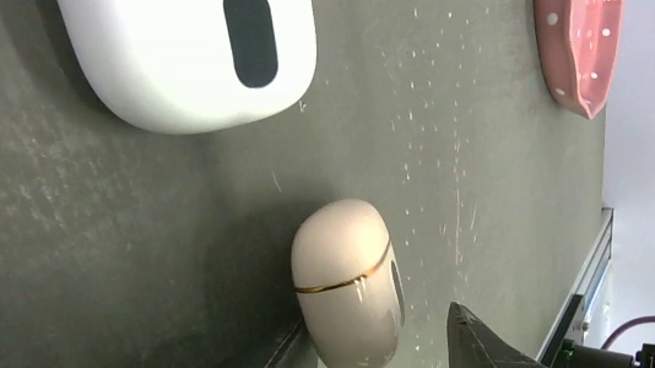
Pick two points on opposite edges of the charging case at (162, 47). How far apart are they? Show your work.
Physical span: about 5.0 cm
Endpoints: (74, 47), (315, 47)
Span in pixels = 315 - 74 = 241 px
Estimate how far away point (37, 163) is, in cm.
8.6
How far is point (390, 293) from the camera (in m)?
0.134
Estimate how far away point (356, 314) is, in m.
0.127
